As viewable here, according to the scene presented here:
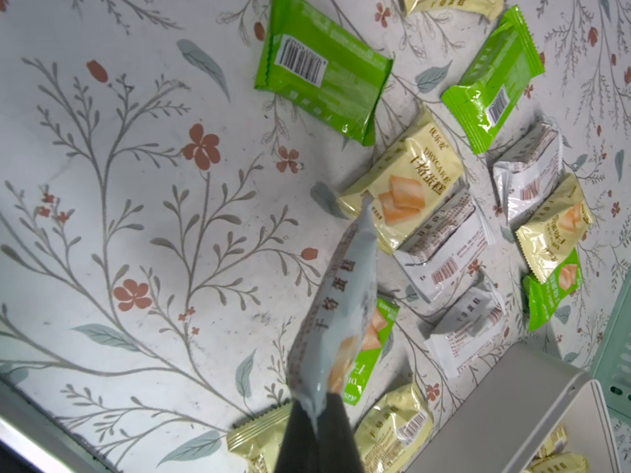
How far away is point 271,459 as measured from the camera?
0.583 feet

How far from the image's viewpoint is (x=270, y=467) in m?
0.177

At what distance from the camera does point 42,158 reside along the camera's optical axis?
0.426 ft

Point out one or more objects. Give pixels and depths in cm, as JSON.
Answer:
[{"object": "tabletop", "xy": [68, 155], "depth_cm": 13.4}]

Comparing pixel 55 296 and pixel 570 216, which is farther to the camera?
pixel 570 216

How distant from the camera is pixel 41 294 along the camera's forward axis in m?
0.136

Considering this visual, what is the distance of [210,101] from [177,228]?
0.208 ft

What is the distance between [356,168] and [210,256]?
0.338 ft

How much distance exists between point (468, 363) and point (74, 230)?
0.904 ft

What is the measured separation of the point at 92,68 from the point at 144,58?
0.022 metres

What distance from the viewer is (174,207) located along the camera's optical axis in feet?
0.507

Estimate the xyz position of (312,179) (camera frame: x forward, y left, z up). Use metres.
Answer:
(0.184, 0.002, 0.032)

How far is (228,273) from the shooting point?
17.0cm

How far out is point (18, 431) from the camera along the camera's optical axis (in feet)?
0.457

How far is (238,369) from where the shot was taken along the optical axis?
0.593 ft

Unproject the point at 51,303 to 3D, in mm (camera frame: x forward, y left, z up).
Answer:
(138, 122, -29)

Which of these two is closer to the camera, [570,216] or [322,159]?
[322,159]

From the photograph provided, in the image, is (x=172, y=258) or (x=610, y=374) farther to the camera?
(x=610, y=374)
